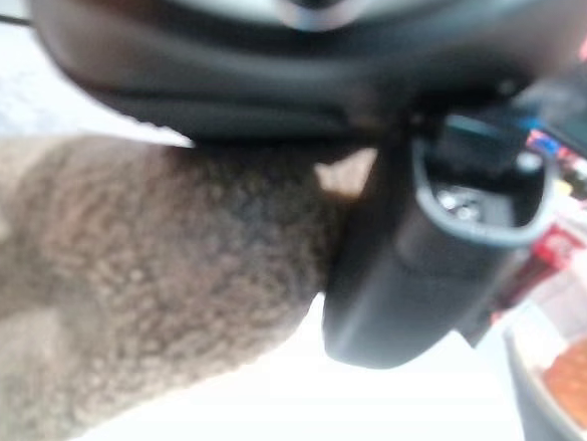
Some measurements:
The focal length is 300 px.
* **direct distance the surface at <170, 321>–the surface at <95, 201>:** 3.8 centimetres
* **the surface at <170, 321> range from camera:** 8.5 centimetres
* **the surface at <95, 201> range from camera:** 8.6 centimetres
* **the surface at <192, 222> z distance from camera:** 8.4 centimetres
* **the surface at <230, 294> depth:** 8.4 centimetres
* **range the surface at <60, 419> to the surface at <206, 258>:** 6.1 centimetres
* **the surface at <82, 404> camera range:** 8.4 centimetres
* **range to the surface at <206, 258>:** 8.4 centimetres
